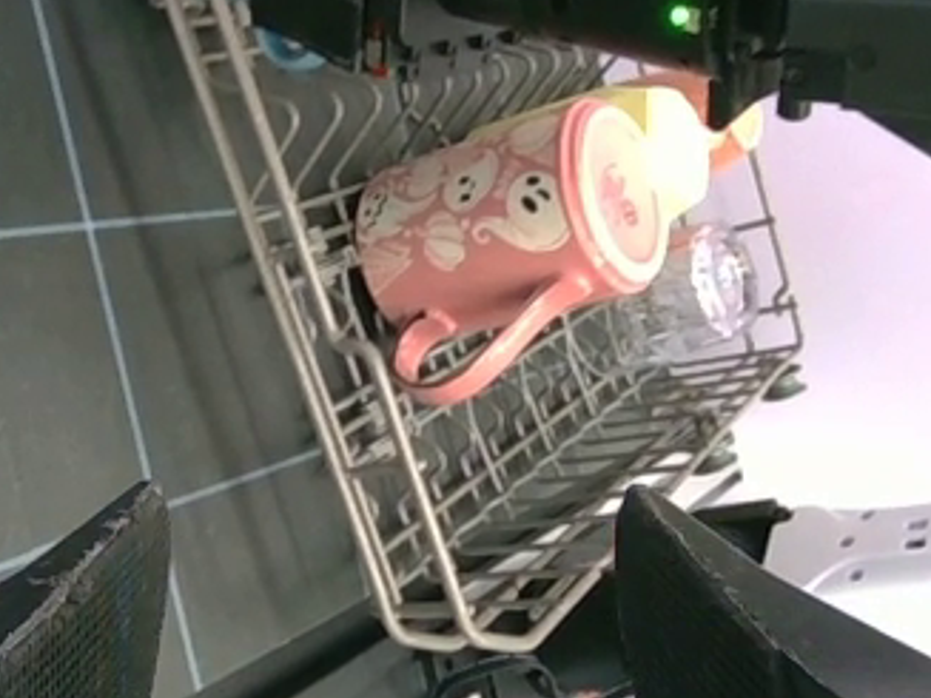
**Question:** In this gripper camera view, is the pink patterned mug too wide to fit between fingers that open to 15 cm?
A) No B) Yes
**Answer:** A

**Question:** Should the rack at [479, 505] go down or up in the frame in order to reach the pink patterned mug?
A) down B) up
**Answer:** B

